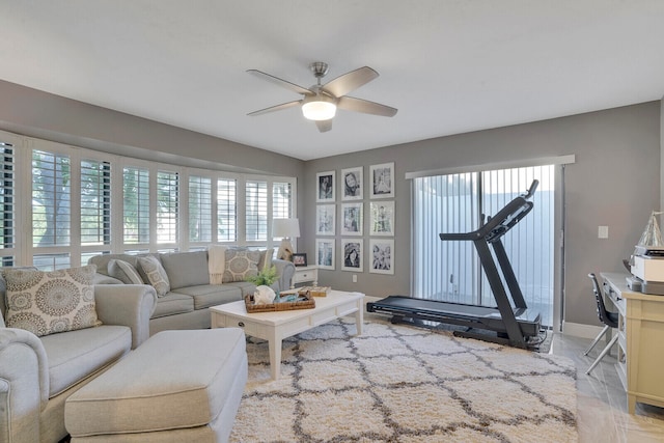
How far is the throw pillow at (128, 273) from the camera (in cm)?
320.9
